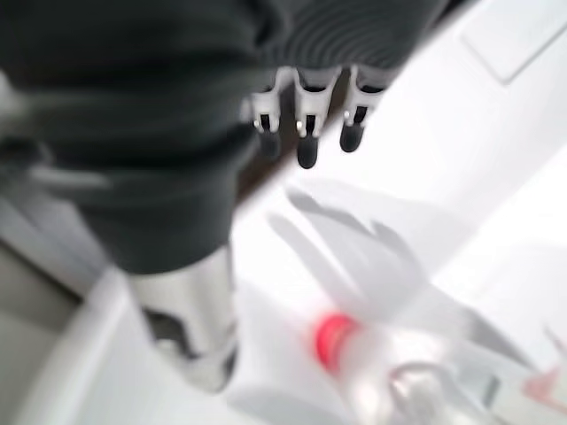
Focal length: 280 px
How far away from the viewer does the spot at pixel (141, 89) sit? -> 0.048 meters
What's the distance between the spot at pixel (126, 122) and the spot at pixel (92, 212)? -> 0.032 meters
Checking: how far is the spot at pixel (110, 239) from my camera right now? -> 0.077 meters
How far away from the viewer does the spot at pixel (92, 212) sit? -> 0.072 meters
